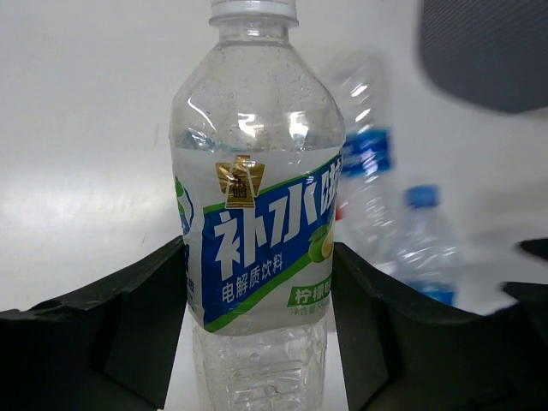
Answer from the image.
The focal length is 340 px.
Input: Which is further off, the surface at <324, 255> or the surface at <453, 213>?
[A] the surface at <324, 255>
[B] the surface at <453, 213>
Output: B
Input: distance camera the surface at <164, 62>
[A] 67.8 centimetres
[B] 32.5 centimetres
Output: B
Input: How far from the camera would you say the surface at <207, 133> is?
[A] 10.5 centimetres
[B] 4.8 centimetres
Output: A
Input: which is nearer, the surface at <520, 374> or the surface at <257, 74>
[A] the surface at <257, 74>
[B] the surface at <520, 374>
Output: B
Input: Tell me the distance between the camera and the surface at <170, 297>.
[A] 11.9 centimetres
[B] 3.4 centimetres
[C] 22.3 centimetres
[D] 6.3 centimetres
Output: A
